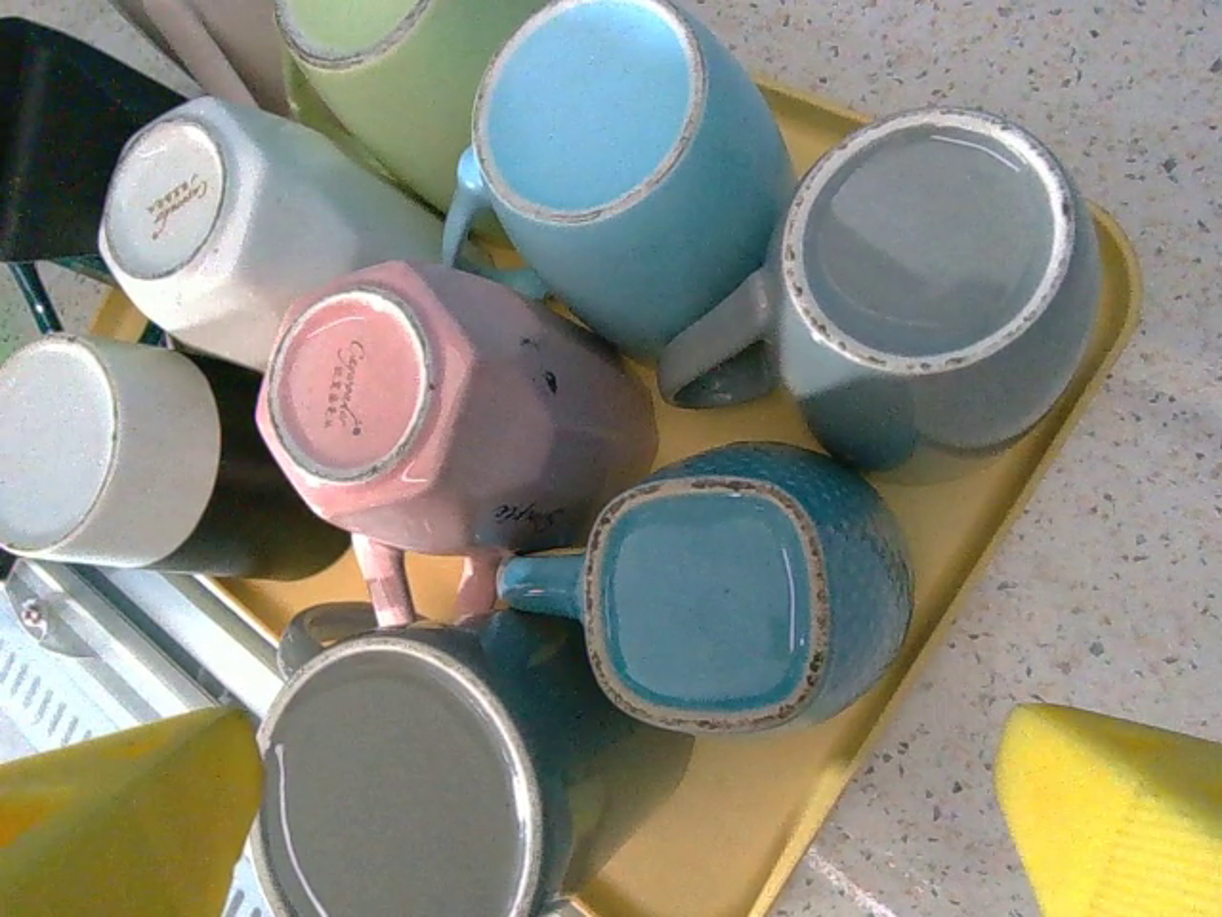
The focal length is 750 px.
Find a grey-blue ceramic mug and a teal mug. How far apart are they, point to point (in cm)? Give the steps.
Grey-blue ceramic mug: at (923, 300), depth ≈ 14.2 cm
Teal mug: at (739, 583), depth ≈ 14.5 cm
Difference in the image plane ≈ 6.4 cm
Depth difference = 14.5 - 14.2 = 0.3 cm
Distance = √(difference in the image plane² + depth difference²) = √(6.4² + 0.3²) = 6.4 cm
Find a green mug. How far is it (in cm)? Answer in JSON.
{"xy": [396, 67], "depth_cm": 19.4}
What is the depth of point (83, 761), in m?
0.075
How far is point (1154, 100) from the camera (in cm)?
22.2
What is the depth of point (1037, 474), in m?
0.212
